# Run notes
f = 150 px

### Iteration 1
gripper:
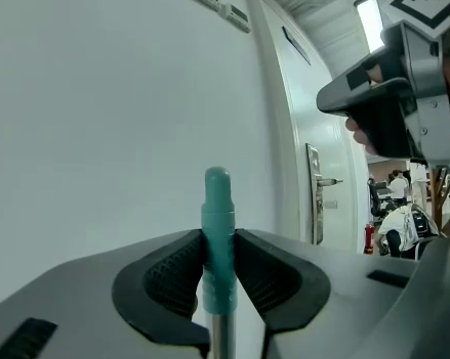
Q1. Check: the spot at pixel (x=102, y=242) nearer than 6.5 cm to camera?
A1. no


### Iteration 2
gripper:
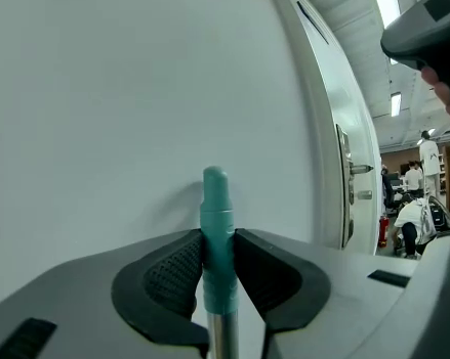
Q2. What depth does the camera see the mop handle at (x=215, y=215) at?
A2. 9.7 cm

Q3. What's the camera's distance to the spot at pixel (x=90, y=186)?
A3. 7.4 cm

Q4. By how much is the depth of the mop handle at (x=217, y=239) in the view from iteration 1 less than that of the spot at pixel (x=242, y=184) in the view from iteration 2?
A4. 4.0 cm

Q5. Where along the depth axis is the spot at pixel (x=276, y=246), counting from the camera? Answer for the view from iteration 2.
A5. 7.8 cm

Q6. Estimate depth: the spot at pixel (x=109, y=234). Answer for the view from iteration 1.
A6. 13.2 cm

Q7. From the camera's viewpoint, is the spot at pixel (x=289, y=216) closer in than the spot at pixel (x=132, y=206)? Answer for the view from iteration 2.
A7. no

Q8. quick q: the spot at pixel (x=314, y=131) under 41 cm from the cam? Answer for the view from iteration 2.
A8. yes

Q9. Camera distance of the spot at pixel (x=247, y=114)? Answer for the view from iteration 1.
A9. 28.3 cm

